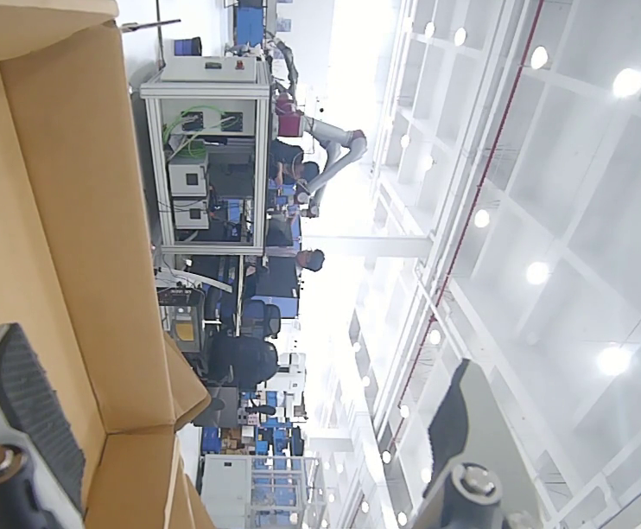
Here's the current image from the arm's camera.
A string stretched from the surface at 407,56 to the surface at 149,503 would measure 5.73 m.
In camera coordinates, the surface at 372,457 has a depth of 4.90 m.
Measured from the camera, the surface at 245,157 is 3.21 m away.
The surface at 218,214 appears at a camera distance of 3.51 m.
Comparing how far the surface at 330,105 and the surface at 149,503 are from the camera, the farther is the surface at 330,105.
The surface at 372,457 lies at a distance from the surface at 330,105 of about 4.31 m.
